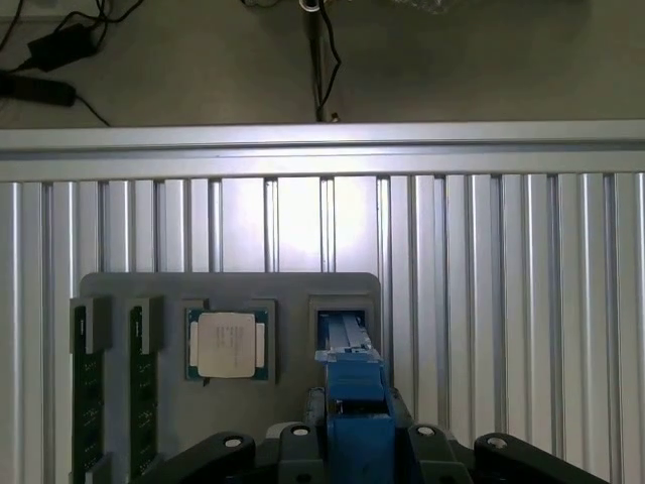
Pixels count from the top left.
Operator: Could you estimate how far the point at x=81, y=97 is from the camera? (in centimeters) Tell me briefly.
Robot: From the viewpoint of this photo, the point at x=81, y=97 is 112.4 centimeters away.
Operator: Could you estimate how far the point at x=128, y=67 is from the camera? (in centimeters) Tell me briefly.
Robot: From the viewpoint of this photo, the point at x=128, y=67 is 112.7 centimeters away.
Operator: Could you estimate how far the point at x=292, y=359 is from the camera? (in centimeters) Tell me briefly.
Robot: From the viewpoint of this photo, the point at x=292, y=359 is 26.7 centimeters away.
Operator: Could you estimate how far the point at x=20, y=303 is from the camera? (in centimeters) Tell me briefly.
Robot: From the viewpoint of this photo, the point at x=20, y=303 is 27.9 centimeters away.
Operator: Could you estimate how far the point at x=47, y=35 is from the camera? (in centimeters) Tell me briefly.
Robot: From the viewpoint of this photo, the point at x=47, y=35 is 111.2 centimeters away.
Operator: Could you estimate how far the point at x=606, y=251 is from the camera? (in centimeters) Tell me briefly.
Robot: From the viewpoint of this photo, the point at x=606, y=251 is 28.0 centimeters away.
